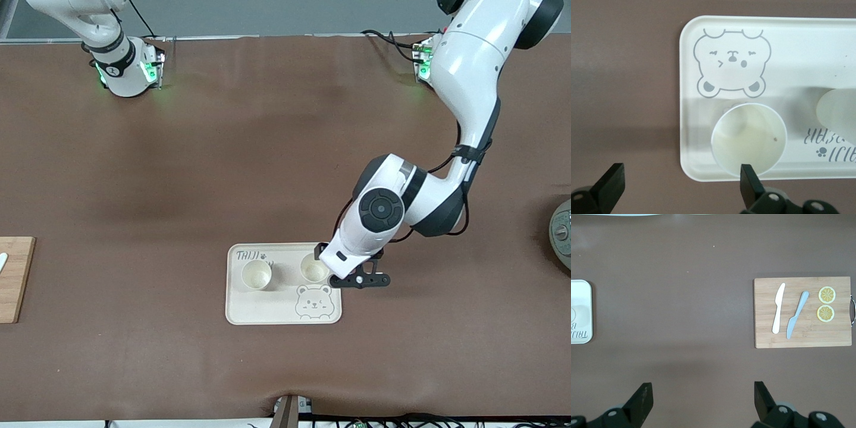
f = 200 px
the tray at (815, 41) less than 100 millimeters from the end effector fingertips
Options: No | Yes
No
